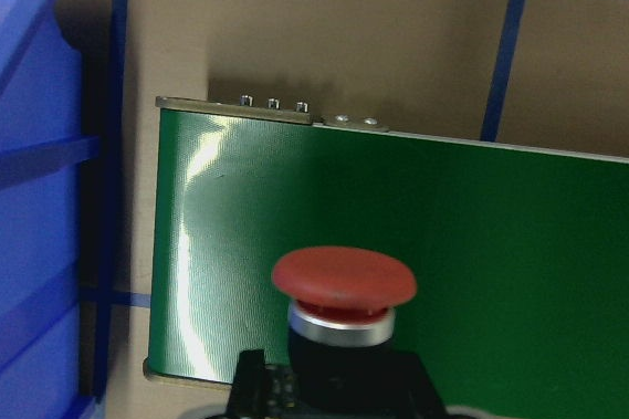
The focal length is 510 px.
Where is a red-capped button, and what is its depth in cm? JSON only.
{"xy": [345, 278], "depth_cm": 14.2}
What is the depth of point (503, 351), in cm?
28.2
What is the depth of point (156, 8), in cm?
31.6
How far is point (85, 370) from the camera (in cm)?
37.3
